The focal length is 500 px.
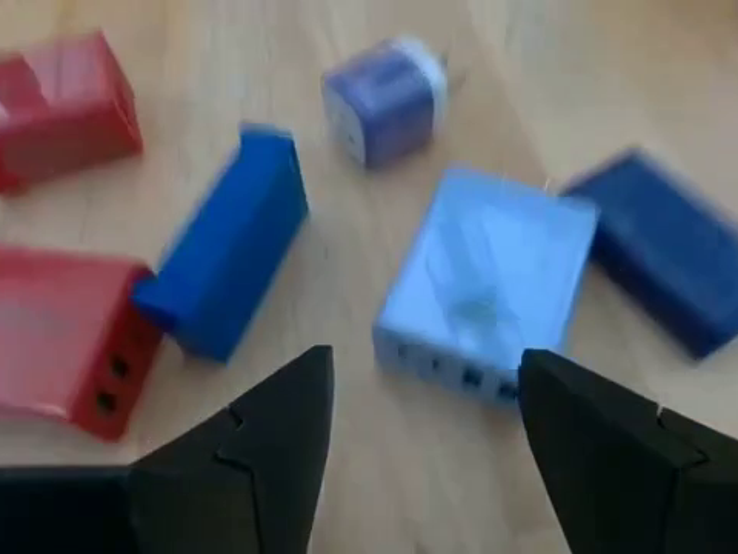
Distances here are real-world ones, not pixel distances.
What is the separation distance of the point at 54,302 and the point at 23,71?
0.106 meters

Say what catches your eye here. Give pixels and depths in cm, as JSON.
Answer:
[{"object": "dark blue block", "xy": [681, 248], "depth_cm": 13.8}, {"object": "light blue block", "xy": [489, 285], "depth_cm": 12.5}, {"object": "purple cube", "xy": [388, 96], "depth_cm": 15.9}]

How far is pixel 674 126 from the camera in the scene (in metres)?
0.185

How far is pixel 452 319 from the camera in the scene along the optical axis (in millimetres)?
120

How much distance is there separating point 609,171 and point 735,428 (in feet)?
0.263

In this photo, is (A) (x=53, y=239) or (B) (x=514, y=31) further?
(B) (x=514, y=31)

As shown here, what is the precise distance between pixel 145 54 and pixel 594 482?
243 mm

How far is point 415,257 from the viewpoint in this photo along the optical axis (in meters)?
0.130

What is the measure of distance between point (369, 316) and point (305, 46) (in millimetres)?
138

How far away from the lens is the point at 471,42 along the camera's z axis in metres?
0.218

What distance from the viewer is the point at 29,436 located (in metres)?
0.137

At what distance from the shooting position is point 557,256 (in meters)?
0.129

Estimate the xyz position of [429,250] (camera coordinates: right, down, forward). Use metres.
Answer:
(0.016, -0.007, 0.131)

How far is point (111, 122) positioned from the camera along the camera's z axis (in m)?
0.175

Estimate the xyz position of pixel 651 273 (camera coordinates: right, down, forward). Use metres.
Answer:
(0.079, -0.001, 0.137)

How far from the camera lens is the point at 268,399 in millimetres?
77

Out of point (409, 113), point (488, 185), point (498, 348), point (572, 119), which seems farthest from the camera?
point (572, 119)

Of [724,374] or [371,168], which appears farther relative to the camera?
[371,168]
